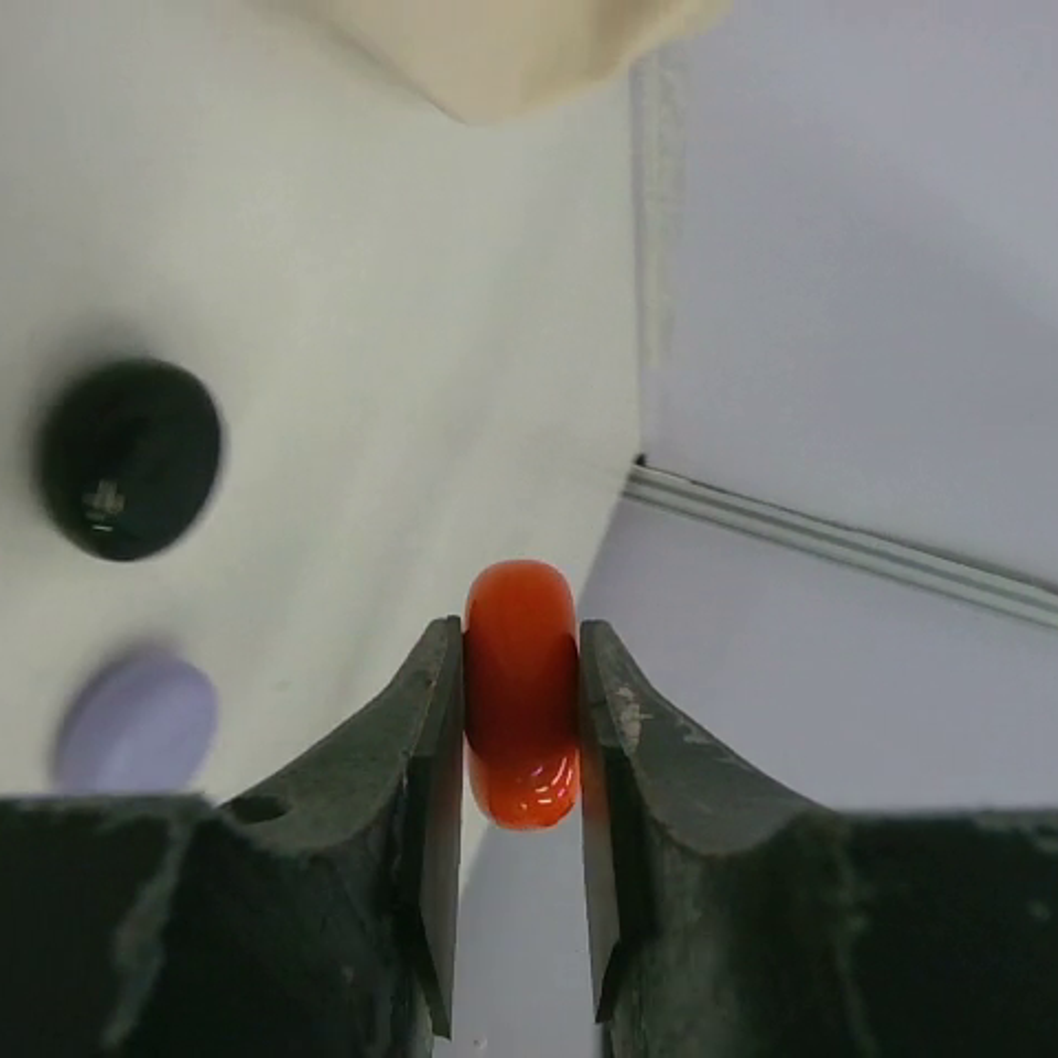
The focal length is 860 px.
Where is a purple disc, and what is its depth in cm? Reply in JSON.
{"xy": [137, 732], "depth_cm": 22.4}
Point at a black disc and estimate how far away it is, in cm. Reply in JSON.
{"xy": [133, 439], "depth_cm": 19.0}
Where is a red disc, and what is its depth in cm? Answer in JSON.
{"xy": [519, 618], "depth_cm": 14.4}
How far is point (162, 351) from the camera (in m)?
0.214
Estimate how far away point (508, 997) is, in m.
0.779
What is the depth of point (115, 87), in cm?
17.7
